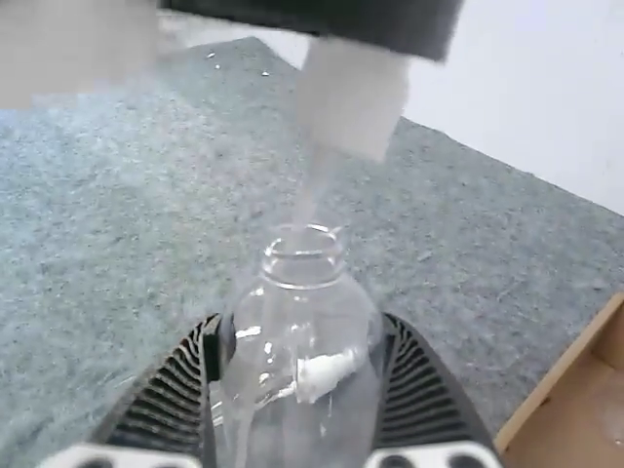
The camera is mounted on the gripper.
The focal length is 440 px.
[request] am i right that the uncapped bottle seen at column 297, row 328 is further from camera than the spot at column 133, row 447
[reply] Yep
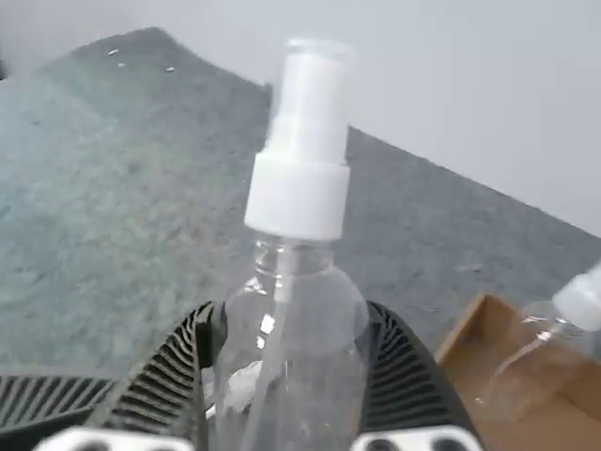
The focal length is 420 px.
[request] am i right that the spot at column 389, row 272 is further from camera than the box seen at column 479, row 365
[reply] Yep
